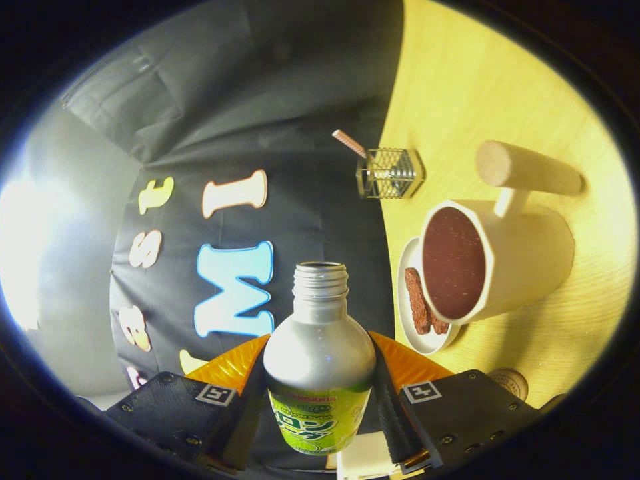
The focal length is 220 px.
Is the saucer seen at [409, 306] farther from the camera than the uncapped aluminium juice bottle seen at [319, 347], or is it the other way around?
The saucer is the farther one.

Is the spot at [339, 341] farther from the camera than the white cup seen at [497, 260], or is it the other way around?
The spot at [339, 341] is the farther one.

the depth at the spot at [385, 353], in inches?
Roughly 4.0 inches.

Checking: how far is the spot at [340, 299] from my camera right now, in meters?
0.107 meters, roughly.

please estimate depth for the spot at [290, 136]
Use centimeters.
Looks like 79.1 centimeters.

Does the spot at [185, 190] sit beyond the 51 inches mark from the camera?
Nope

